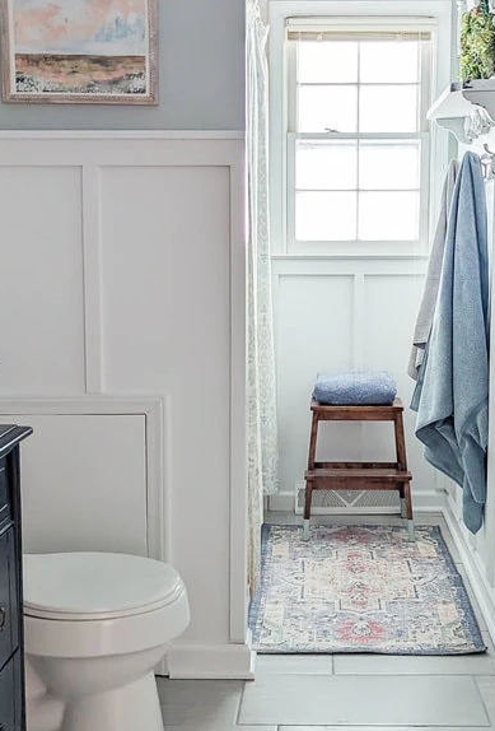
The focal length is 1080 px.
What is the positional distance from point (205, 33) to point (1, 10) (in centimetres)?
54

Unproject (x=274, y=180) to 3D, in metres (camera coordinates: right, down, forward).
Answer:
(0.12, -0.80, 4.69)

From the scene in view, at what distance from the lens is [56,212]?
291 centimetres

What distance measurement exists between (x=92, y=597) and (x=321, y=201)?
2.71 m

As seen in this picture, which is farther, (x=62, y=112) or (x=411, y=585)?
(x=411, y=585)

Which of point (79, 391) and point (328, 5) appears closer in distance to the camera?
point (79, 391)

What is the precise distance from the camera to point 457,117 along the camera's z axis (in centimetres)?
369

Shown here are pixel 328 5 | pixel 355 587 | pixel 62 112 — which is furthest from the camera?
pixel 328 5

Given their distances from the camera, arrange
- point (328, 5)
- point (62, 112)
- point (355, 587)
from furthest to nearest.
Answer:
point (328, 5) > point (355, 587) > point (62, 112)

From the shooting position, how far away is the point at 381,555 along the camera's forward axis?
164 inches

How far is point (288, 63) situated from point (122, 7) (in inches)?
76.0

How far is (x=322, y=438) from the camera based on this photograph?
4.74 m

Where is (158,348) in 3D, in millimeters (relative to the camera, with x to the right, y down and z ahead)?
(-244, -47, 2955)

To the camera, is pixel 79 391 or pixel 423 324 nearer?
pixel 79 391

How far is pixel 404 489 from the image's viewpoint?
14.6 ft

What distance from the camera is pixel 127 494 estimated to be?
299 centimetres

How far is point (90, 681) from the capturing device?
240 cm

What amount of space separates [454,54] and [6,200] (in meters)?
2.37

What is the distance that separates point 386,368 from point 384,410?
1.26 ft

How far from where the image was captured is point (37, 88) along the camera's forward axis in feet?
9.38

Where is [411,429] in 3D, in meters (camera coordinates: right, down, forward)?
(0.71, 0.28, 4.69)

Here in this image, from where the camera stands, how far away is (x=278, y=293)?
471 centimetres

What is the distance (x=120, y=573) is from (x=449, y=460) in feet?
5.24
